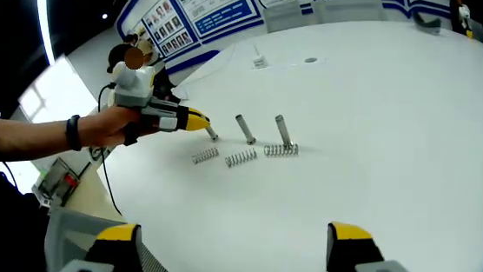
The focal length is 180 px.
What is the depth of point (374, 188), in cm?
16.2
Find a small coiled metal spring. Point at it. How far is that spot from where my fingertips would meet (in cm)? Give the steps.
Where the fingertips would meet: at (240, 223), depth: about 12.5 cm
Small coiled metal spring: at (281, 150), depth: about 27.4 cm
Ahead = object depth - fingertip depth = 27.4 - 12.5 = 14.9 cm
Right of the fingertips: about 6.6 cm
Down from the fingertips: about -4.6 cm
Straight-line distance = sqrt(ahead^2 + right^2 + down^2) = sqrt(14.9^2 + 6.6^2 + (-4.6)^2) = 16.9 cm
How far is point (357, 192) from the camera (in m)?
0.171
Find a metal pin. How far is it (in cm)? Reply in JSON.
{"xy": [241, 120], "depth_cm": 28.9}
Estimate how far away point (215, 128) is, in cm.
40.9
